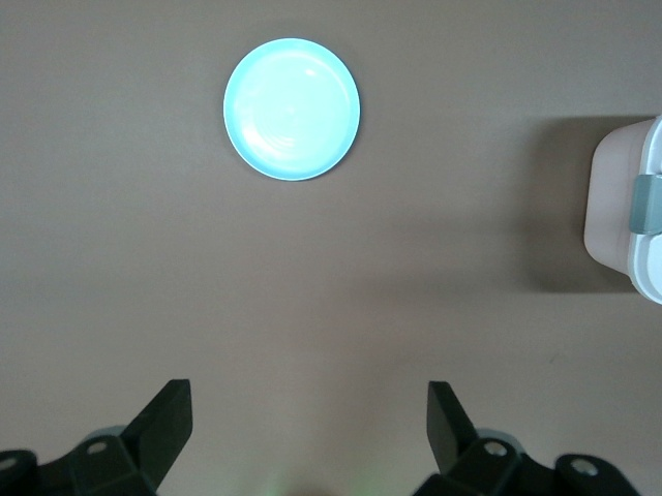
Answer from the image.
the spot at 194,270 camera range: 607 millimeters
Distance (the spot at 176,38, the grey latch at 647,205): 617 millimeters
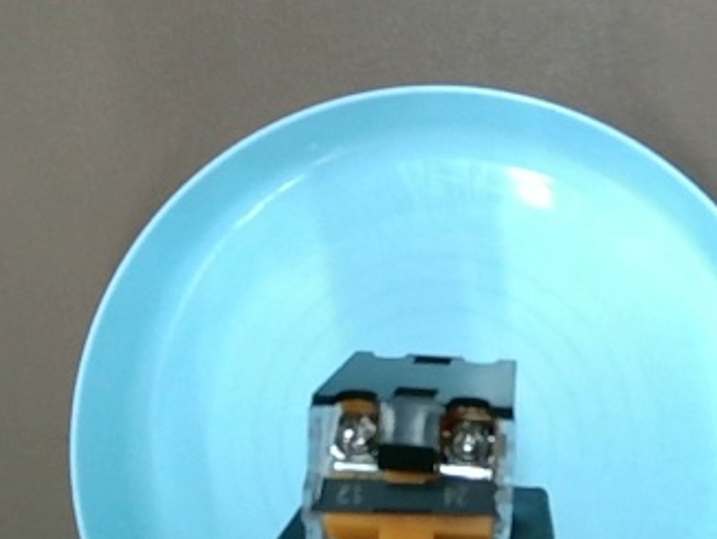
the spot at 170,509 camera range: 239 millimeters
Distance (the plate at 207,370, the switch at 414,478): 122 millimeters
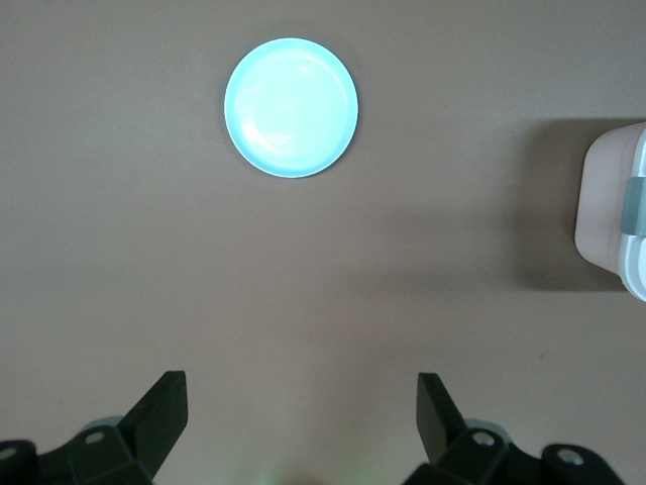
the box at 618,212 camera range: 474 millimeters
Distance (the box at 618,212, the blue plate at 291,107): 443 millimeters
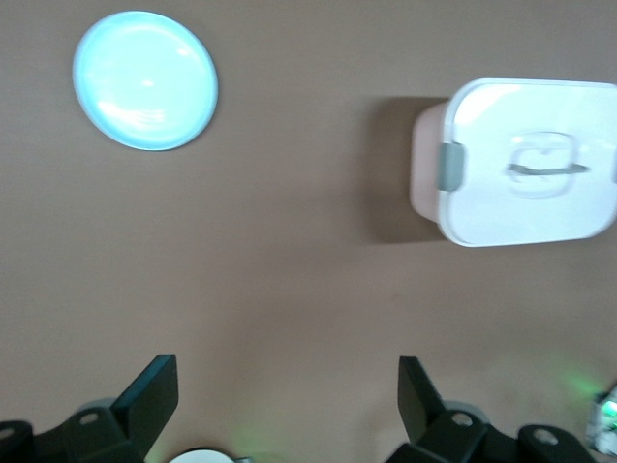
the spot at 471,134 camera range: 516 millimeters
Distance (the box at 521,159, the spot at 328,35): 350 millimeters
